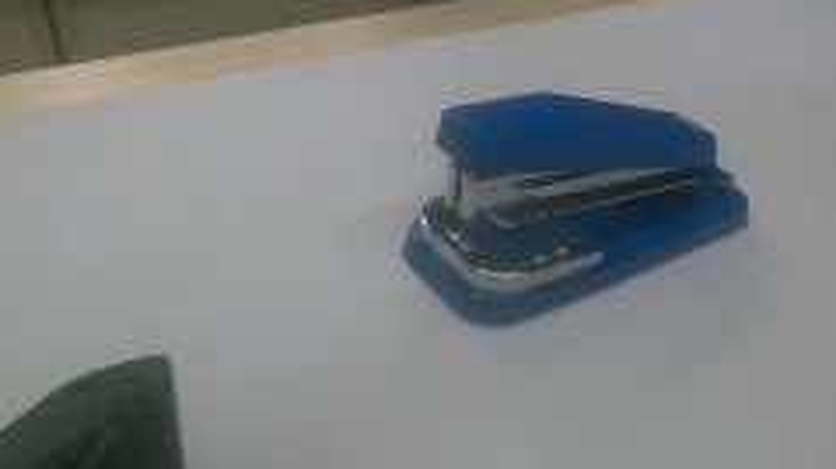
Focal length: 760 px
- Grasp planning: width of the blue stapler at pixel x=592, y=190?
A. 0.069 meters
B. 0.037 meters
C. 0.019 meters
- A
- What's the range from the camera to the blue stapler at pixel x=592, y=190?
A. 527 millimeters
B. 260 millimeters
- B
